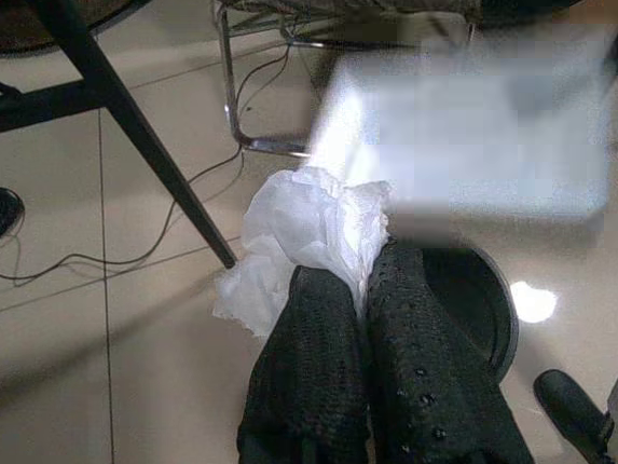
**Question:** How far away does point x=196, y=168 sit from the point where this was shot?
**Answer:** 95.7 centimetres

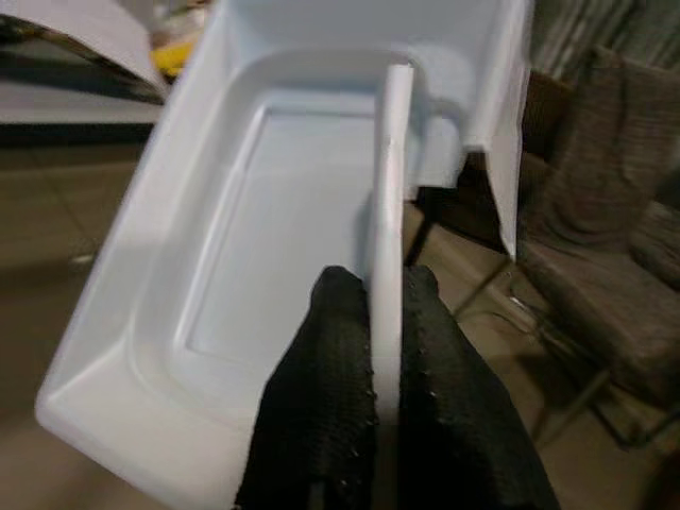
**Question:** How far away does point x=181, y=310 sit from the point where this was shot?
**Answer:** 16.4 centimetres

